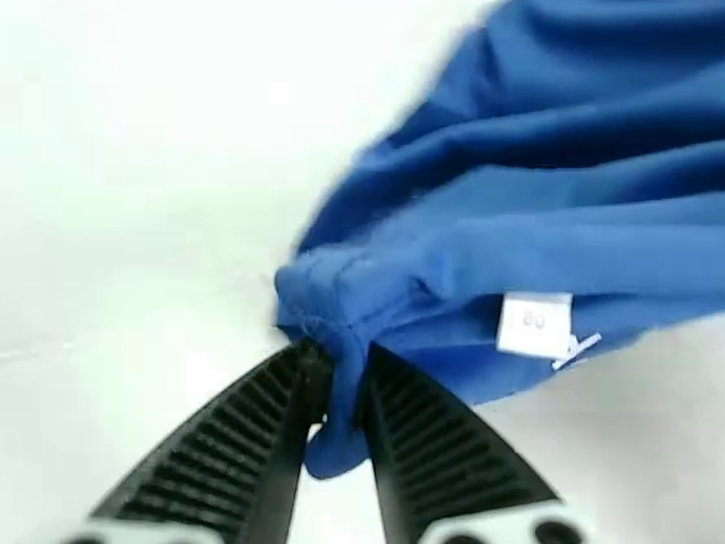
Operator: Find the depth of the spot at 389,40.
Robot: approx. 297 mm
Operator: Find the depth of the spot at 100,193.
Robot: approx. 322 mm
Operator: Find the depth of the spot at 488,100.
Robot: approx. 268 mm
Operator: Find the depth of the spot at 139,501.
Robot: approx. 83 mm
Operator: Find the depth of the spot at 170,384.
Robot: approx. 317 mm
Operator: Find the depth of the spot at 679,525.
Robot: approx. 275 mm
